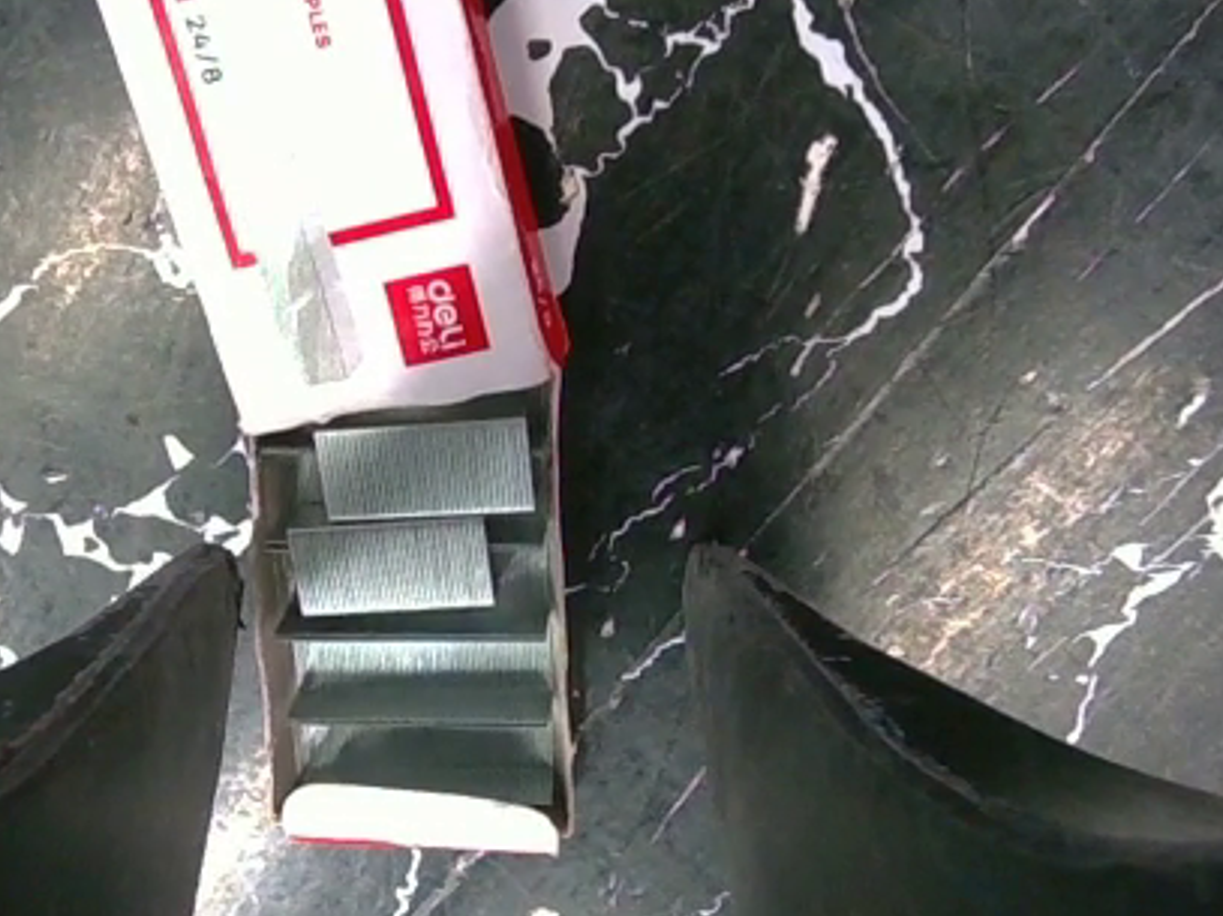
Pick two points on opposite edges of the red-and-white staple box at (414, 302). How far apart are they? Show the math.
Actual size ≈ 4.0 cm
Edges: (218, 349), (549, 270)
Size in pixels = √((549 − 218)² + (349 − 270)²) = 340 px
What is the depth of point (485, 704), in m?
0.157
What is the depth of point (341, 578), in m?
0.148
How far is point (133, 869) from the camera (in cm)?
10.3
